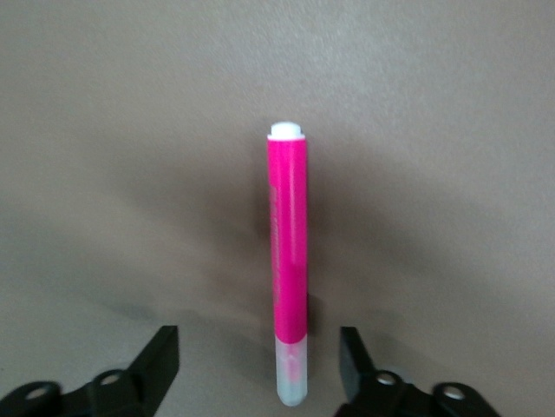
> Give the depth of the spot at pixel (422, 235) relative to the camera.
14.9 cm.
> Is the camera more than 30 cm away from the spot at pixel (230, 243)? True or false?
False.
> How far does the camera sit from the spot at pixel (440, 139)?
13.7 cm.
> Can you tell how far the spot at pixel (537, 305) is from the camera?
15.2 cm.
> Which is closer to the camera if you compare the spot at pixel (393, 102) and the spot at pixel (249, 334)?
The spot at pixel (393, 102).
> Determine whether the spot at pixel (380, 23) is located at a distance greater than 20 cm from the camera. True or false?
False.
